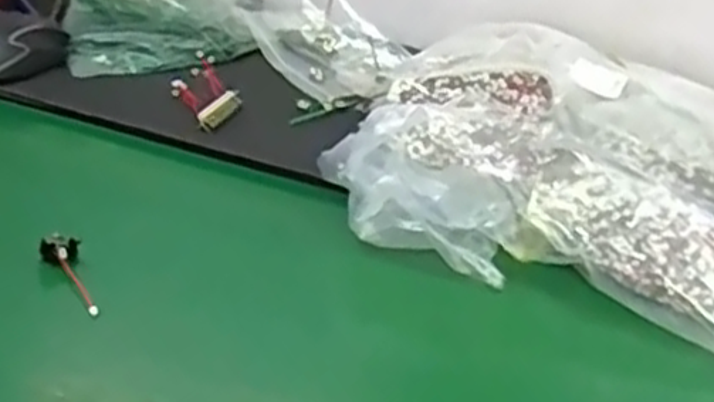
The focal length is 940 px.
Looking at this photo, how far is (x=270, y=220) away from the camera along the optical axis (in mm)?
650

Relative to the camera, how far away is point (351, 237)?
65.0 centimetres

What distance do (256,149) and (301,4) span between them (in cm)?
28.4

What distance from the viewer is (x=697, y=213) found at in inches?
25.34

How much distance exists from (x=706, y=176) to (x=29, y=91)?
542mm

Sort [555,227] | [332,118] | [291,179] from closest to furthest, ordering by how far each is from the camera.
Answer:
[555,227] → [291,179] → [332,118]

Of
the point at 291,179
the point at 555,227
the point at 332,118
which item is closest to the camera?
the point at 555,227

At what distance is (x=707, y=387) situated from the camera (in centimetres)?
64.4

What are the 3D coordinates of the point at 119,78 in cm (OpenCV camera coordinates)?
(-20.9, -10.8, 82.2)

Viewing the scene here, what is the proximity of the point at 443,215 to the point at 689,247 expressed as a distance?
162mm

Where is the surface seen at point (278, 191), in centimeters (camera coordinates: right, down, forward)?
(-5.5, -0.7, 66.2)

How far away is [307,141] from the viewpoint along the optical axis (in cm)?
77.2

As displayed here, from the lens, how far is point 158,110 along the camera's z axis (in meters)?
0.805

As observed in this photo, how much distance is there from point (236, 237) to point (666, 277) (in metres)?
0.287

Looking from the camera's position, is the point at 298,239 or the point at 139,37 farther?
the point at 139,37

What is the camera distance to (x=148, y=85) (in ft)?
2.705

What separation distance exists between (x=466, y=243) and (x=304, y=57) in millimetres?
342

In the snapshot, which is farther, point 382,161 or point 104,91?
point 104,91

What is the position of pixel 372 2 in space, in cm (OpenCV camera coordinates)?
(1.6, -20.8, 98.0)

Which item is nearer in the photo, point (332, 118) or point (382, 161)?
point (382, 161)

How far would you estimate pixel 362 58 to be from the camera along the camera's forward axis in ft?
3.002

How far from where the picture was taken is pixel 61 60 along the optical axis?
0.799 meters

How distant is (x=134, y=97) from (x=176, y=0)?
0.108 meters
